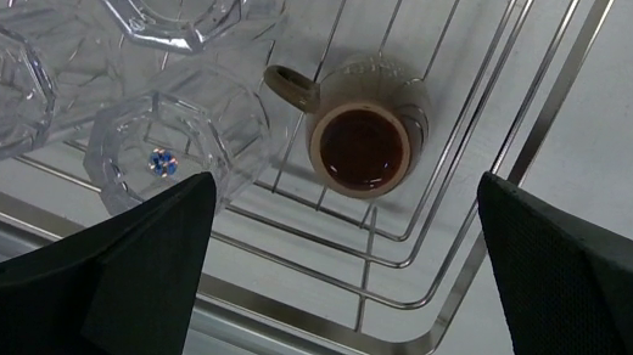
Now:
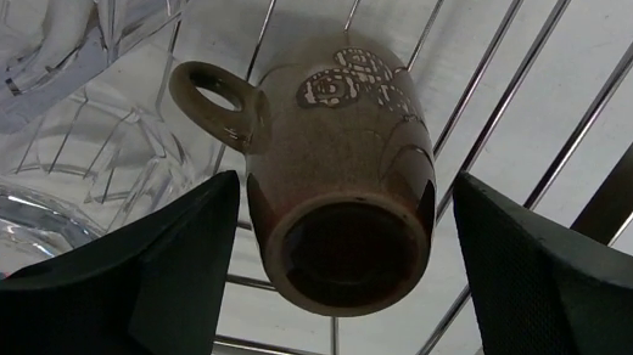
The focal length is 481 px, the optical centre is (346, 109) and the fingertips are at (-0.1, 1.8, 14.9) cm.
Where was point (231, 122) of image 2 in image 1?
[301, 95]
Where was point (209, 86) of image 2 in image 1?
[288, 78]
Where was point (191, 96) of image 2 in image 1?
[278, 80]
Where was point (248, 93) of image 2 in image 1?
[312, 85]
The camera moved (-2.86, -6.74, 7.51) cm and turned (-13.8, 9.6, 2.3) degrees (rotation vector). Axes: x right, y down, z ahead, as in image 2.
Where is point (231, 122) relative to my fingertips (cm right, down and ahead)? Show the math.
Same point in image 1: (301, 95)
Lens distortion: small
With the camera's turn undone = (301, 95) rotated by (13.8, -9.6, -2.3) degrees = (211, -23)
Shift in y = -23 − 122 = -145 px
Pixels from centre = -23 − 109 = -132 px
Depth = (focal length × move down − pixels from centre × move ahead) / shift = (481 × (-6.74) − (-132) × 7.51) / (-145) = (-3241.94 − (-991.32)) / (-145) = -2250.62 / (-145) = 15.5 cm
Right of the camera = (x − centre x) × depth / focal length = (231 − 346) × 15.5 / 481 = -3.7 cm
Down from the camera = (y − centre y) × depth / focal length = (122 − 109) × 15.5 / 481 = 0.4 cm
Offset = (right, down, depth) − fingertips = (-3.7, 0.4, 15.5) − (-0.1, 1.8, 14.9) = (-3.6, -1.4, 0.6) cm
Between the fingers? maybe
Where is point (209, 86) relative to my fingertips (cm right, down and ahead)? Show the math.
Same point in image 1: (288, 78)
Lens distortion: small
With the camera's turn undone = (288, 78) rotated by (13.8, -9.6, -2.3) degrees = (195, -42)
Shift in y = -42 − 86 = -128 px
Pixels from centre = -42 − 109 = -151 px
Depth = (focal length × move down − pixels from centre × move ahead) / shift = (481 × (-6.74) − (-151) × 7.51) / (-128) = (-3241.94 − (-1134.01)) / (-128) = -2107.93 / (-128) = 16.5 cm
Right of the camera = (x − centre x) × depth / focal length = (209 − 346) × 16.5 / 481 = -4.7 cm
Down from the camera = (y − centre y) × depth / focal length = (86 − 109) × 16.5 / 481 = -0.8 cm
Offset = (right, down, depth) − fingertips = (-4.7, -0.8, 16.5) − (-0.1, 1.8, 14.9) = (-4.6, -2.6, 1.6) cm
Between the fingers? no
